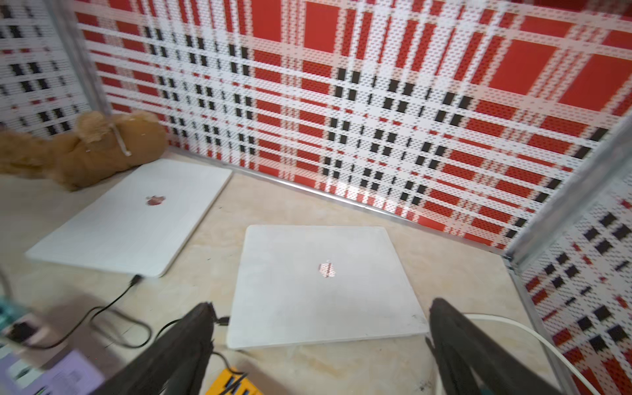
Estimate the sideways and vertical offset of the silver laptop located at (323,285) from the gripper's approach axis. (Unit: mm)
9 millimeters to the right, 216 millimeters down
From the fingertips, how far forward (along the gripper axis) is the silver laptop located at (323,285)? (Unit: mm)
about 215 millimeters
